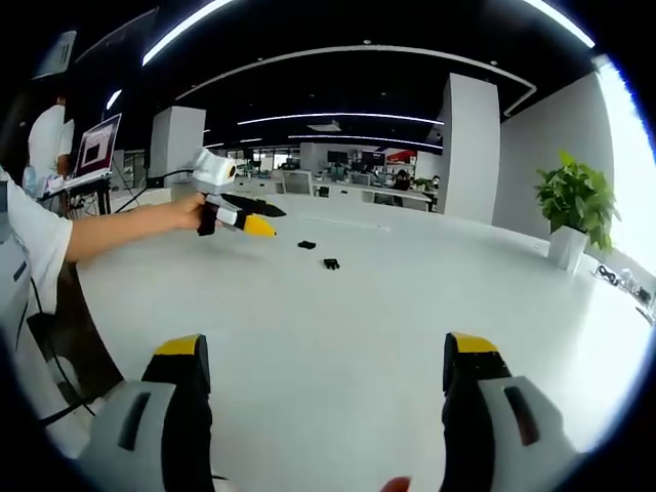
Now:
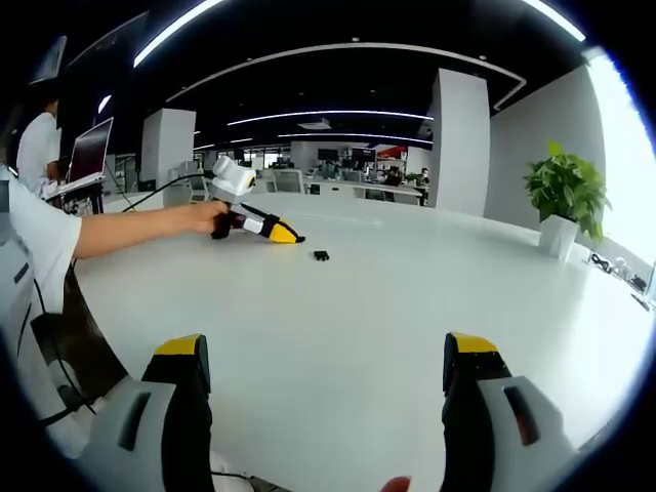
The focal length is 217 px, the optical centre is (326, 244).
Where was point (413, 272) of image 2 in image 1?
[425, 283]
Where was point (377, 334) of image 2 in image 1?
[389, 351]
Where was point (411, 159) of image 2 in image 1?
[420, 164]
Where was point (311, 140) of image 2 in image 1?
[320, 142]
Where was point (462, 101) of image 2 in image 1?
[473, 107]
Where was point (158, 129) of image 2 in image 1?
[167, 127]
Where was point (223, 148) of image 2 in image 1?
[233, 147]
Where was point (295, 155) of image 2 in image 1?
[305, 156]
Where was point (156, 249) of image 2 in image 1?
[160, 250]
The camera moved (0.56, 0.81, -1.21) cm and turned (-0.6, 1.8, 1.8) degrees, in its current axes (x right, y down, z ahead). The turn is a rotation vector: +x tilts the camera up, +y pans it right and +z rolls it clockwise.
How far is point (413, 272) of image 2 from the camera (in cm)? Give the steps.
Same point in image 1: (425, 283)
Lens distortion: too large to triangulate
Estimated depth: about 31.5 cm
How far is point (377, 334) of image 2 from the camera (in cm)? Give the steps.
Same point in image 1: (389, 351)
Lens distortion: too large to triangulate
Estimated depth: about 18.3 cm
